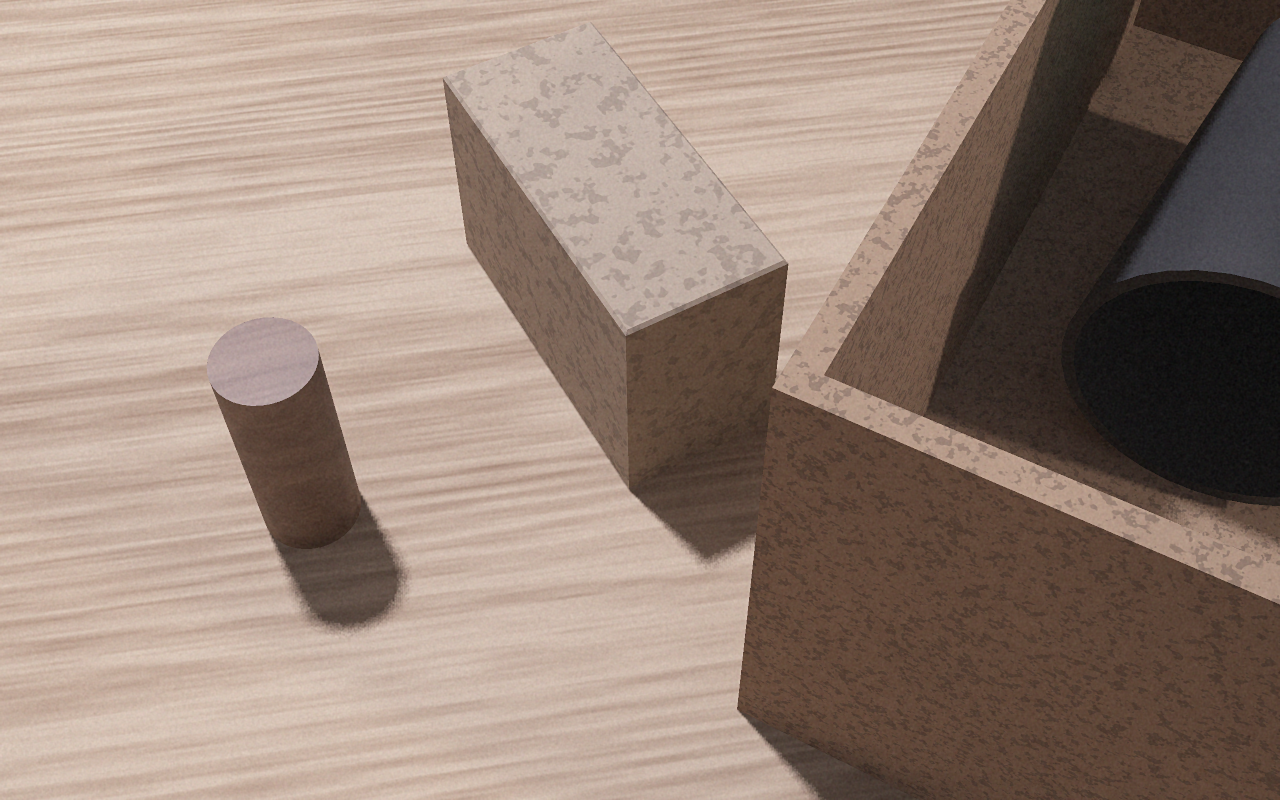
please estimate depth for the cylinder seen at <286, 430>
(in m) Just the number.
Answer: 0.32
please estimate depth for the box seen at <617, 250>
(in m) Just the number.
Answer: 0.33
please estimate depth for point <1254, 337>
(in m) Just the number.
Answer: 0.38
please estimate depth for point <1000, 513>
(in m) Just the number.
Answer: 0.24
